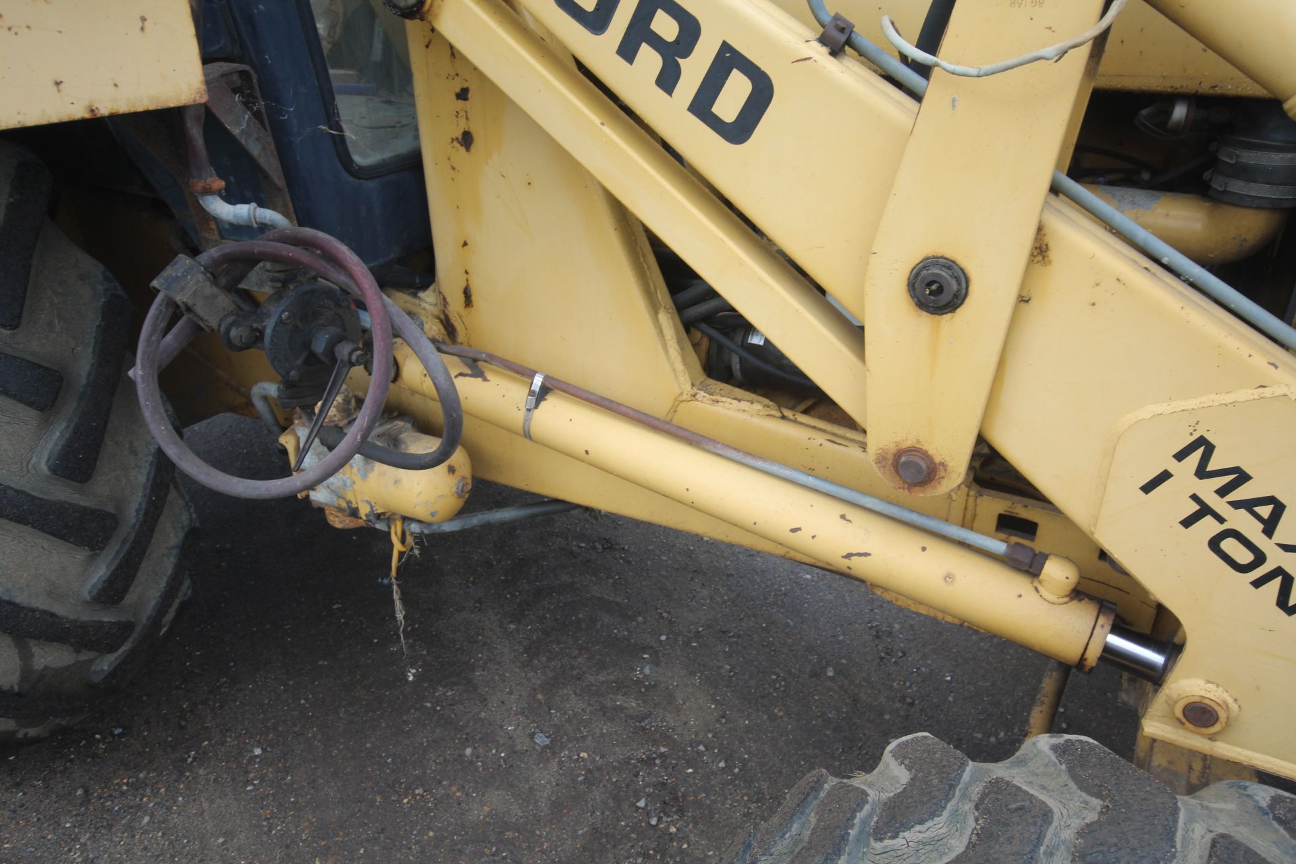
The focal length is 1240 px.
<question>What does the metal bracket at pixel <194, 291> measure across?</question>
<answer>7cm</answer>
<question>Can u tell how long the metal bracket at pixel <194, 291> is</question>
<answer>11cm</answer>
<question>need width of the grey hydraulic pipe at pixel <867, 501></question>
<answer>2cm</answer>
